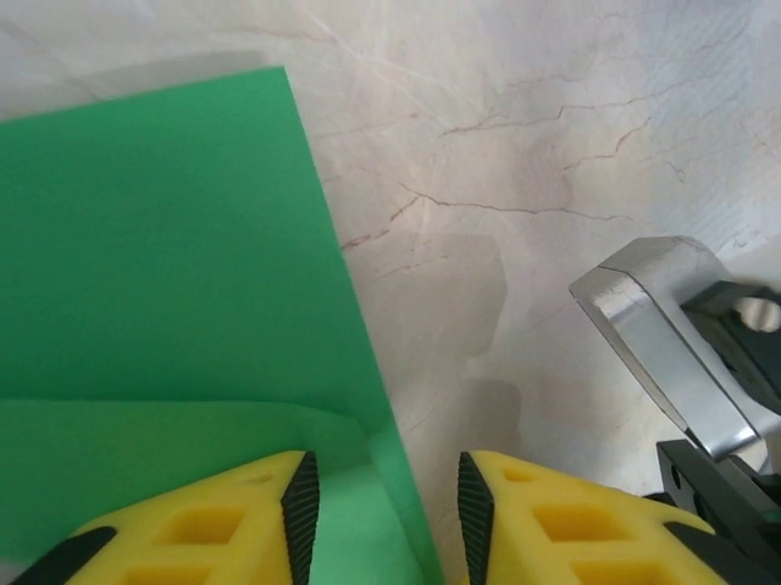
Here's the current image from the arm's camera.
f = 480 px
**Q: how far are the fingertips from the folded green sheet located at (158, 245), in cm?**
approx 5.9 cm

